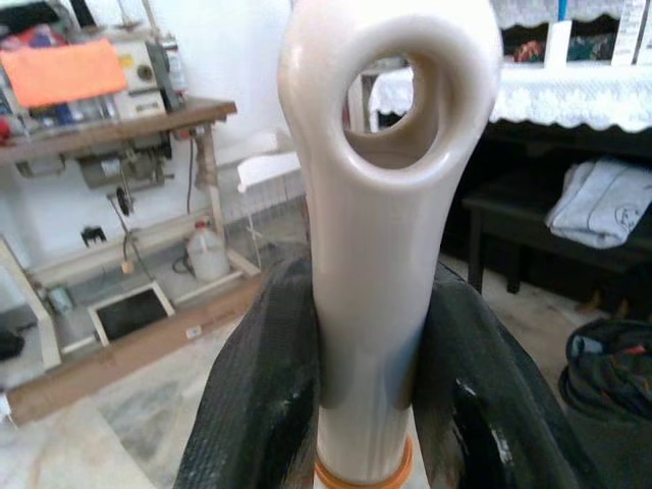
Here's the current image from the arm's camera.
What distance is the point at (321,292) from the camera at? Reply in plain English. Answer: The depth of the point at (321,292) is 6.9 cm.
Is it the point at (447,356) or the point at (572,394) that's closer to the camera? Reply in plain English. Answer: The nearer to the camera, of the point at (447,356) and the point at (572,394), is the point at (447,356).
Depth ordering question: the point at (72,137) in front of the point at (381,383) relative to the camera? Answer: no
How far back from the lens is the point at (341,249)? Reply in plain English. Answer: The scene depth at the point at (341,249) is 6.2 cm.
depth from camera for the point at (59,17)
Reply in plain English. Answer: The point at (59,17) has a depth from the camera of 126.7 cm.
